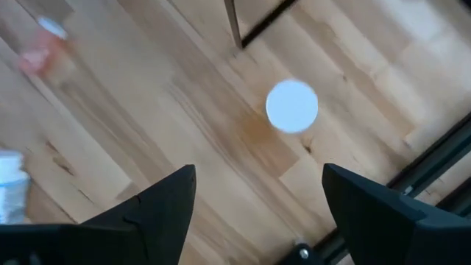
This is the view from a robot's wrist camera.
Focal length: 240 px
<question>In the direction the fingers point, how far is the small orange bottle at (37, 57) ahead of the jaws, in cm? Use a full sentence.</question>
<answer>The axial distance from the jaws to the small orange bottle at (37, 57) is 20 cm.</answer>
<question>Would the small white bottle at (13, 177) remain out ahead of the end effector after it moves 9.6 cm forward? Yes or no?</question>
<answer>yes</answer>
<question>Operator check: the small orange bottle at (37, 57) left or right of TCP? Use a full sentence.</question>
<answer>Relative to my fingers, the small orange bottle at (37, 57) is on my left.</answer>
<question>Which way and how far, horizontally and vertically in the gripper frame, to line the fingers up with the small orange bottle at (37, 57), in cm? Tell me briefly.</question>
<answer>Move 26 cm left and 4 cm up.</answer>
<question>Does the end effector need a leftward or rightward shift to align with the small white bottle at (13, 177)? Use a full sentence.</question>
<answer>Measured against the claw, the small white bottle at (13, 177) lies left.</answer>
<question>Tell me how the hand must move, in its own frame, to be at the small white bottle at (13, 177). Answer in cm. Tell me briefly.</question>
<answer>You'd move 27 cm left, 8 cm down and 14 cm forward.</answer>
